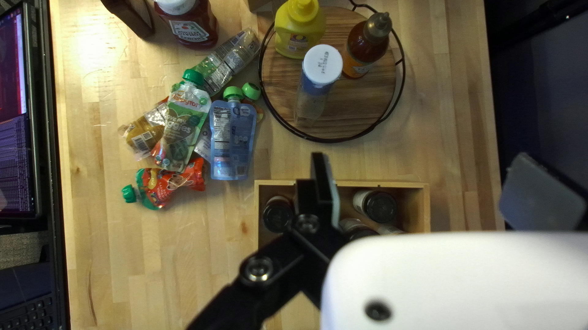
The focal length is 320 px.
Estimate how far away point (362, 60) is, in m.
0.444
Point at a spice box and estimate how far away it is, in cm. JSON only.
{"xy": [423, 207], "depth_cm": 46.1}
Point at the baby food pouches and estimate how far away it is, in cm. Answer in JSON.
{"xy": [231, 144], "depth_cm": 52.0}
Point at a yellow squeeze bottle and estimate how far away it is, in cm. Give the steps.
Pixel: (300, 27)
Edges: (273, 29), (325, 29)
Size in pixels = 325 − 273 = 52 px
Actual size ≈ 7.3 cm
Depth = focal length × actual size / size in pixels = 320 × 7.3 / 52 = 44.9 cm
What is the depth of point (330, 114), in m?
0.539
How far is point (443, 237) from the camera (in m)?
0.092
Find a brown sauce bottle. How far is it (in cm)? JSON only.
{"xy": [367, 44], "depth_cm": 41.6}
